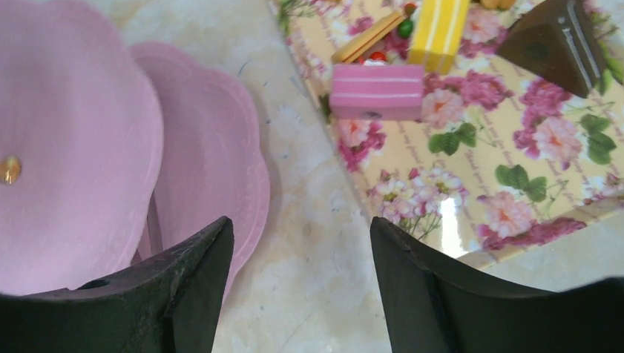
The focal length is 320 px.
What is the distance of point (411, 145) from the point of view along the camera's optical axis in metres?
0.244

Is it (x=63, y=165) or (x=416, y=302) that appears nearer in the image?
(x=416, y=302)

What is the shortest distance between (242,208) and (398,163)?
12.5 centimetres

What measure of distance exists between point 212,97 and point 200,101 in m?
0.013

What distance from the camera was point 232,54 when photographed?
0.294 metres

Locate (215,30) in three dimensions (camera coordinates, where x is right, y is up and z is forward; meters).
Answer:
(-0.091, 0.139, 0.303)

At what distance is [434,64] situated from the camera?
238 millimetres

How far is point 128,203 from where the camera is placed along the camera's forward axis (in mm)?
158

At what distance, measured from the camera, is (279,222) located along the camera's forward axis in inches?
10.04

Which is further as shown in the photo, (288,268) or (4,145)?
(288,268)

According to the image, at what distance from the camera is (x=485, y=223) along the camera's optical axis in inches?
8.86

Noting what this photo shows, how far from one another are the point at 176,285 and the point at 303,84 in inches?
8.69

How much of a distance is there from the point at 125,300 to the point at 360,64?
21.7 centimetres

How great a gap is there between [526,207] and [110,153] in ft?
0.864

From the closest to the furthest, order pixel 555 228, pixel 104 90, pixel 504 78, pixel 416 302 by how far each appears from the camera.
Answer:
pixel 416 302 < pixel 104 90 < pixel 555 228 < pixel 504 78

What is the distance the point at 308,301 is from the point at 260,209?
7.8 centimetres

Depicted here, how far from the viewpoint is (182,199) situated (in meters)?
0.269

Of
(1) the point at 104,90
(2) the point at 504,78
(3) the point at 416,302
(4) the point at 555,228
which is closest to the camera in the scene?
(3) the point at 416,302

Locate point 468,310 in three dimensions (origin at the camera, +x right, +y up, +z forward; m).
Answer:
(0.030, -0.026, 0.061)

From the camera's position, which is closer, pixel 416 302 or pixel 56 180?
pixel 416 302

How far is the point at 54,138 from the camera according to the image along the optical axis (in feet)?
0.579

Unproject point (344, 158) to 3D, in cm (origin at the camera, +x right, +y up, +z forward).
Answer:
(2.4, 1.3, 23.9)

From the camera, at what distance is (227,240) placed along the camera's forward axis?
13.6 cm
